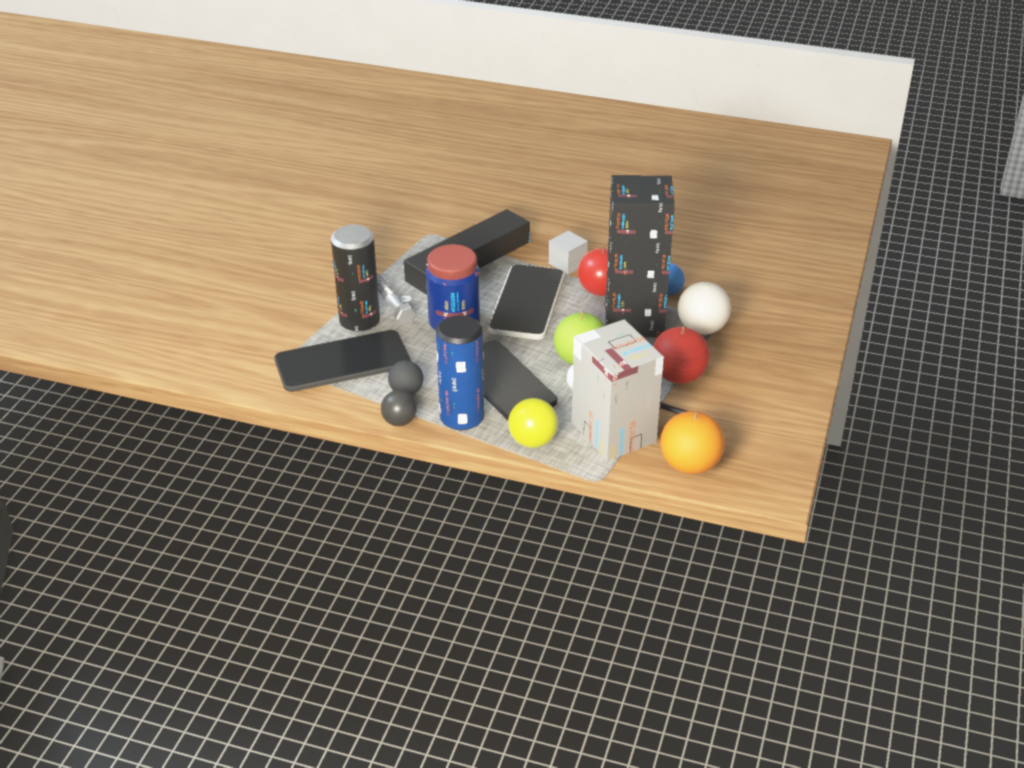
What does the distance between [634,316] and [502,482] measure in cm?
81.3

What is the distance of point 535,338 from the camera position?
1764 millimetres

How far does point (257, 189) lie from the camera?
206.3 centimetres

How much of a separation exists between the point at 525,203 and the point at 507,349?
0.366 meters

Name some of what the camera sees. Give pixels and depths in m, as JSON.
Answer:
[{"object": "can", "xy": [460, 372], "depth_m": 1.569}, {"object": "ball", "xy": [398, 408], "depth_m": 1.605}]

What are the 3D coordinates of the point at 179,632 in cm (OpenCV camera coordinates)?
(-53.3, 39.8, 222.4)

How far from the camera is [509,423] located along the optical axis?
5.203ft

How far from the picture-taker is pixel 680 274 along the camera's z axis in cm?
182.2

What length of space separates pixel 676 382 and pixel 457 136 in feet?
2.307

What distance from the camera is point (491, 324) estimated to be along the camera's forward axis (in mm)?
1778

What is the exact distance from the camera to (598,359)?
1.526 m

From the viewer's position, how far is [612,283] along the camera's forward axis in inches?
67.67

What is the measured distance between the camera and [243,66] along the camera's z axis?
2385 millimetres

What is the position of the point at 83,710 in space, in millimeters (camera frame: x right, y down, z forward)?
(-649, 495, 2103)

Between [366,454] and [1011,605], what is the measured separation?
114.6cm

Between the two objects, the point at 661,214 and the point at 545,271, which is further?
the point at 545,271

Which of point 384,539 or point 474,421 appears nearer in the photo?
point 474,421

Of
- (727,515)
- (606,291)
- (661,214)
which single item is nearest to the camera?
(727,515)
